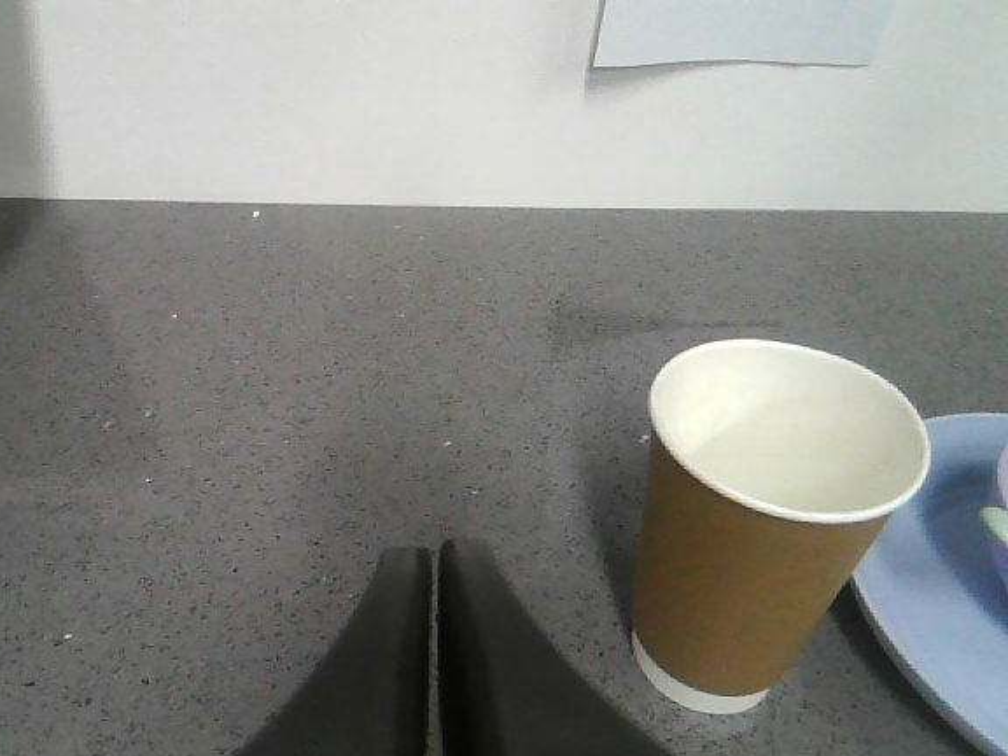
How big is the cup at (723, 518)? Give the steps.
Actual span ≈ 13.8 cm
Edge pixels: (633, 643), (841, 357)
Span in the image = √((841 − 633)² + (643 − 357)²) = 354 px
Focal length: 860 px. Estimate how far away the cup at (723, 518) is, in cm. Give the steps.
Distance = focal length × actual span ÷ span in the image = 860 × 13.8 ÷ 354 = 33.5 cm
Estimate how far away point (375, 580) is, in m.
0.101
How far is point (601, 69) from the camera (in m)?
0.614
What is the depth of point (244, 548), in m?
0.402
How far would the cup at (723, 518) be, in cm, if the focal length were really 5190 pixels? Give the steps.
Distance = focal length × actual span ÷ span in the image = 5190 × 13.8 ÷ 354 = 202.3 cm
